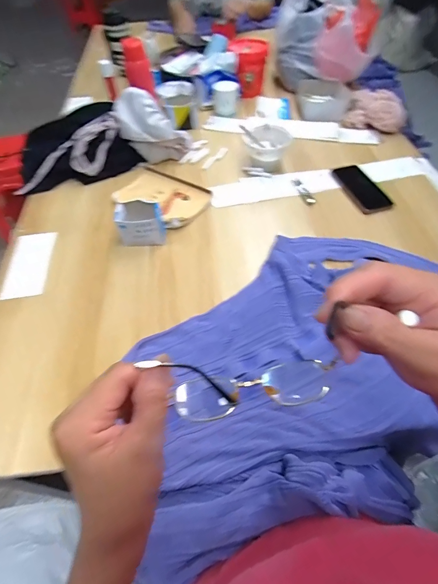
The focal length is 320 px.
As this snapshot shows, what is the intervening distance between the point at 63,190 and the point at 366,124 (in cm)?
86.0

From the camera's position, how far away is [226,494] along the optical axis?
42.0cm

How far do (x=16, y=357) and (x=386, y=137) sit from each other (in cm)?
104.5

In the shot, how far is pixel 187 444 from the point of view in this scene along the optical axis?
0.452 meters

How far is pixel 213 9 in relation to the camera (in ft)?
5.844

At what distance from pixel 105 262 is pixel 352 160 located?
0.657m

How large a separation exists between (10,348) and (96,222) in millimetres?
315

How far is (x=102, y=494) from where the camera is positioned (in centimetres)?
19.1

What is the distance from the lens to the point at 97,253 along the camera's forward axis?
0.660 metres

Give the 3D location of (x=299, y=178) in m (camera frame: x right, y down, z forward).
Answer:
(0.198, -0.278, 0.793)

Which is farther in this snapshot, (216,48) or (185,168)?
(216,48)

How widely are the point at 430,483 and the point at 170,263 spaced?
0.719 meters

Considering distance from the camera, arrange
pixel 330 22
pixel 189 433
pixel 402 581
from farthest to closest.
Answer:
1. pixel 330 22
2. pixel 189 433
3. pixel 402 581

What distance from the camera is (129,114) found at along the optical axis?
2.656 feet

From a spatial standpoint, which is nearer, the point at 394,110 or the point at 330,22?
the point at 394,110

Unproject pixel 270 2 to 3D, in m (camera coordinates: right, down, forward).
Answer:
(0.252, -1.418, 1.581)

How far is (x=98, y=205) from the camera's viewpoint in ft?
2.503

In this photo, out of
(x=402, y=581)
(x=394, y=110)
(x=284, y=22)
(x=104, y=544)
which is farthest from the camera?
(x=284, y=22)

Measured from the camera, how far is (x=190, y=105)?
0.936 metres

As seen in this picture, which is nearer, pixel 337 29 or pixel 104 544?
pixel 104 544

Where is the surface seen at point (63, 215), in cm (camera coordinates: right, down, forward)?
(-36.5, -17.9, 75.5)

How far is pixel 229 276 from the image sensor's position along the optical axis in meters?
0.643

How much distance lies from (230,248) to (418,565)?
0.540m
